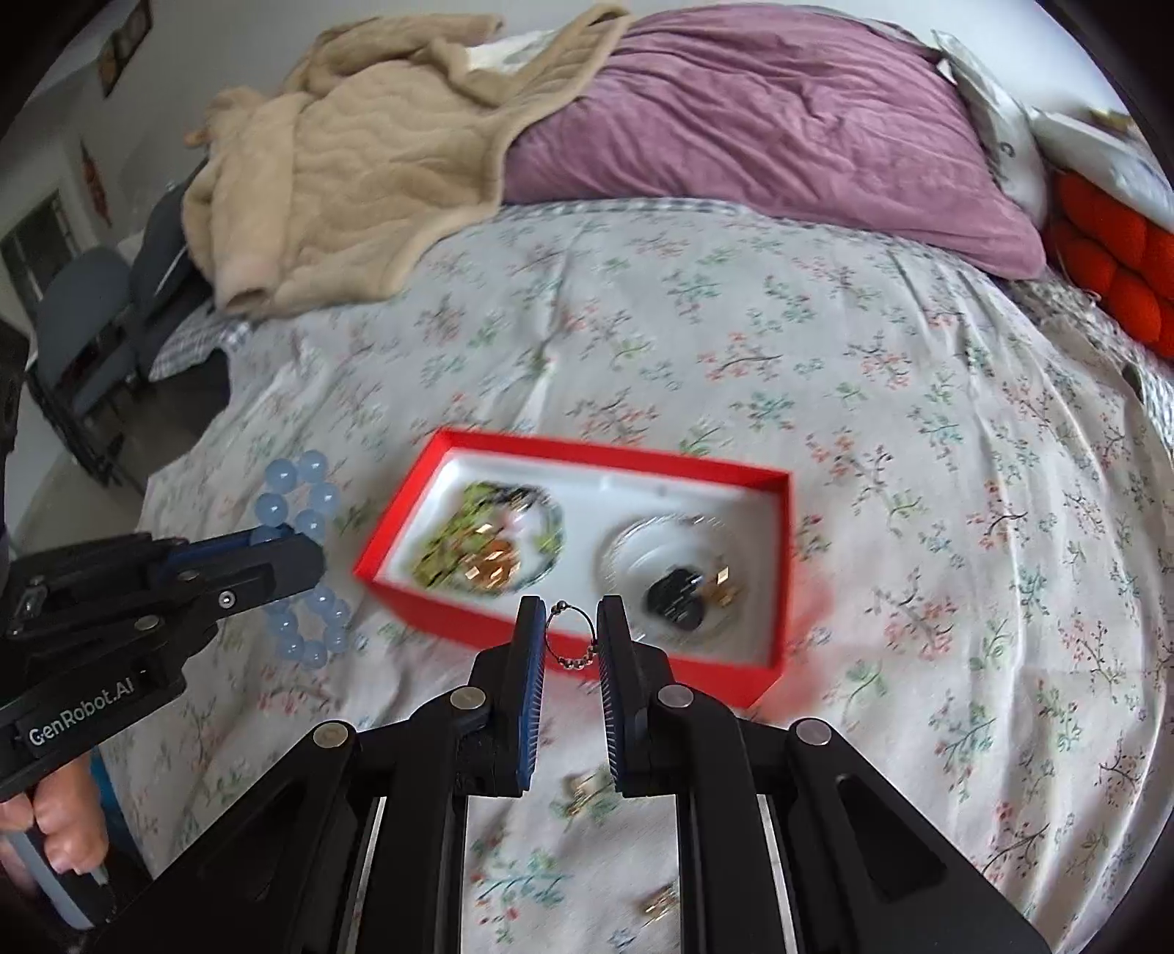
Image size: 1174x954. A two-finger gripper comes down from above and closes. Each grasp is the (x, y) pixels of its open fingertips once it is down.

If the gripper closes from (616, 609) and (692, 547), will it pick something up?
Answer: No

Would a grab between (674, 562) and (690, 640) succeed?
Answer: Yes

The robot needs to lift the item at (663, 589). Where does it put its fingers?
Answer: [[633, 632], [715, 571]]

